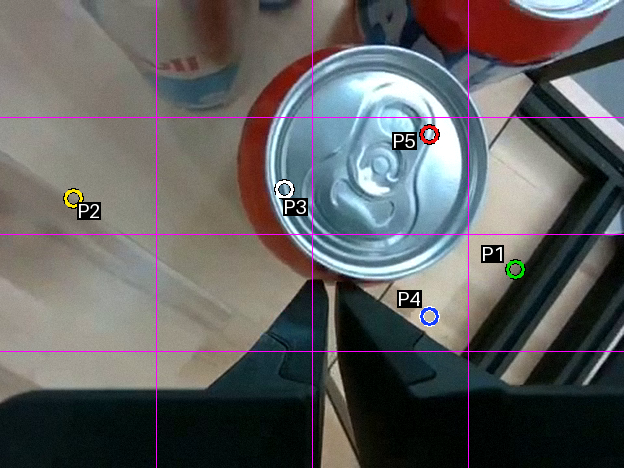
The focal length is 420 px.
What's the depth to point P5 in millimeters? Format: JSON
{"estimate_mm": 101}
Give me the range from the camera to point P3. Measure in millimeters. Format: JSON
{"estimate_mm": 96}
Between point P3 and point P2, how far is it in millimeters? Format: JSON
{"estimate_mm": 151}
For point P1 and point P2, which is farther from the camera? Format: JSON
{"estimate": "point P1"}
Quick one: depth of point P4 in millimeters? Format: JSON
{"estimate_mm": 286}
